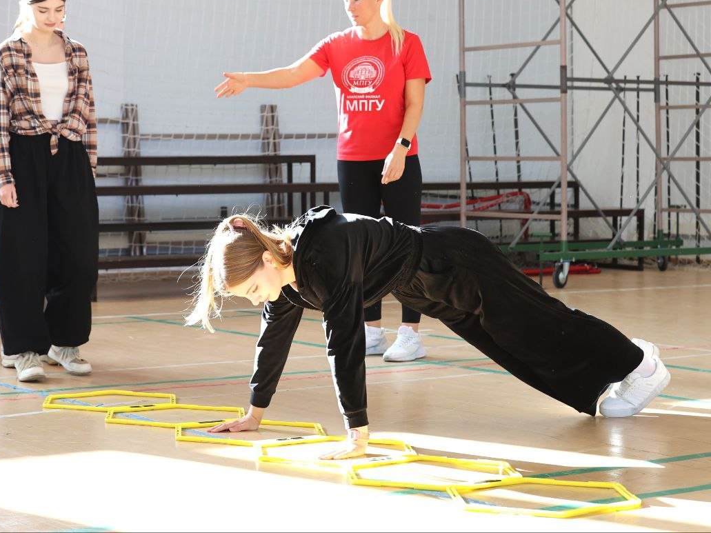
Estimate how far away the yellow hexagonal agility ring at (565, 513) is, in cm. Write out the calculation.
Opposite edges: (446, 492), (641, 503)
True size ≈ 39.9 cm
Size in the image = √((641 - 446)² + (503 - 492)²) = 195 px
Focal length ≈ 2100 px
Distance from the camera = focal length × true size / size in the image = 2100 × 39.9 / 195 = 429.7 cm
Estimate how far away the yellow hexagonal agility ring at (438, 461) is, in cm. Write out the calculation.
Opposite edges: (356, 464), (520, 476)
True size ≈ 37.2 cm
Size in the image = √((520 - 356)² + (476 - 464)²) = 164 px
Distance from the camera = focal length × true size / size in the image = 2100 × 37.2 / 164 = 476.3 cm
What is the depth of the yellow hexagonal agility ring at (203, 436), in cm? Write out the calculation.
Opposite edges: (174, 436), (325, 431)
True size ≈ 39.4 cm
Size in the image = √((325 - 174)² + (436 - 431)²) = 151 px
Distance from the camera = focal length × true size / size in the image = 2100 × 39.4 / 151 = 547.9 cm
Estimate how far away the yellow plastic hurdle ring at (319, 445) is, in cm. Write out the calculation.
Opposite edges: (259, 451), (415, 451)
True size ≈ 39.0 cm
Size in the image = 415 - 259 = 156 px
Distance from the camera = focal length × true size / size in the image = 2100 × 39.0 / 156 = 525.0 cm
